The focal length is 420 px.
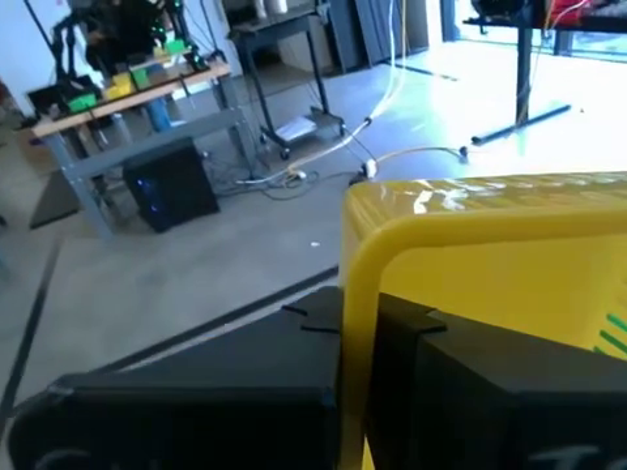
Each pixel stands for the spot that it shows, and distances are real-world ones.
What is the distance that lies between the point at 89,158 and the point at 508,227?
10.741ft

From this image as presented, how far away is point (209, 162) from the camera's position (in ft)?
12.82

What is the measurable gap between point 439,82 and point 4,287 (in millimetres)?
4195

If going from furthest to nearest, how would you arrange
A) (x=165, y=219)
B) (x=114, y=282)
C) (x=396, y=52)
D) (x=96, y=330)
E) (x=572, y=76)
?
(x=396, y=52) > (x=572, y=76) > (x=165, y=219) > (x=114, y=282) > (x=96, y=330)

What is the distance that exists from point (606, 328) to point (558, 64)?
15.693ft

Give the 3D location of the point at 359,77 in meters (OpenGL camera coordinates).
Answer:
(0.537, 1.843, -4.987)

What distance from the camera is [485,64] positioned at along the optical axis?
177.20 inches

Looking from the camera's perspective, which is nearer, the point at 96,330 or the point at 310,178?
the point at 96,330

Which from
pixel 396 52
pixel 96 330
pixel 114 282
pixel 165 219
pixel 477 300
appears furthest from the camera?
pixel 396 52

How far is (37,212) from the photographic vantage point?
3.70 metres

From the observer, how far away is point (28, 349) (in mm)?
2144

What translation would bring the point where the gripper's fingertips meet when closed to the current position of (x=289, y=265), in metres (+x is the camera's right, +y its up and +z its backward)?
(-0.142, -0.148, -2.207)

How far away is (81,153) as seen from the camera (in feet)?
10.25

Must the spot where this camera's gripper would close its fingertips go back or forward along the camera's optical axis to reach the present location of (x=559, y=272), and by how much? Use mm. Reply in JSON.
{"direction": "forward", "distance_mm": 44}

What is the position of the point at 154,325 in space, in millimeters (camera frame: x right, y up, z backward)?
(-803, -459, -2103)

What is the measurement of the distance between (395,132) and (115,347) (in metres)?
2.62

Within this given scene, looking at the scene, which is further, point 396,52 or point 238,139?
point 396,52

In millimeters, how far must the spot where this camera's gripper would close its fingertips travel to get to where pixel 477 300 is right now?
73

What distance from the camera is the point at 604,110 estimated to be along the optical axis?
10.136ft

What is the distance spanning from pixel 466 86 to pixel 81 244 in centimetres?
368.5

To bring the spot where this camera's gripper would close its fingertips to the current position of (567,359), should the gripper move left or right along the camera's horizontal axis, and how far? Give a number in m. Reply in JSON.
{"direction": "right", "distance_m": 0.022}

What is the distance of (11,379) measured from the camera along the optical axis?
1970 mm

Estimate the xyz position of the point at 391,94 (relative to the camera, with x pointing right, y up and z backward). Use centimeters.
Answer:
(79.5, 144.5, -439.2)

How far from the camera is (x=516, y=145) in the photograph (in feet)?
9.57

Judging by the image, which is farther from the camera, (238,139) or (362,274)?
(238,139)

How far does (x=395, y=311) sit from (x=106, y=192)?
11.696 ft

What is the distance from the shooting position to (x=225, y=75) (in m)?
3.15
